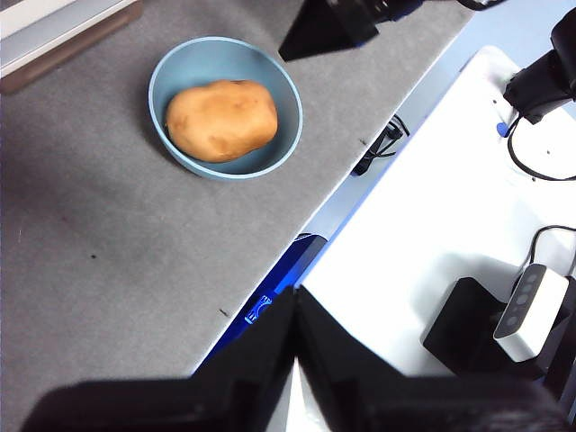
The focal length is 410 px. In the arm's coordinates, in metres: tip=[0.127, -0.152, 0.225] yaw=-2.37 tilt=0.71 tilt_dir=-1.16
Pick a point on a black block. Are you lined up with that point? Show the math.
Black block: pixel (467, 332)
Where the gripper would land if it went straight down: (216, 333)
Offset right in the image ~ 0.240 m
Offset up in the image ~ 0.002 m
Image right, in the arm's axes = (cos(yaw), sin(yaw)) = (cos(-2.37), sin(-2.37)) = (-0.717, -0.697)
Image up, in the arm's axes = (-sin(yaw), cos(yaw)) = (0.697, -0.717)
Move = offset right * image right + offset up * image up = 0.240 * (-0.717, -0.697) + 0.002 * (0.697, -0.717) = (-0.171, -0.169) m
Target = tip + move = (0.127, -0.152) + (-0.171, -0.169) = (-0.044, -0.321) m
Distance to move = sqrt((-0.171)**2 + (-0.169)**2) = 0.240 m
Lined up (within 0.02 m)? 0.240 >= 0.02, so no
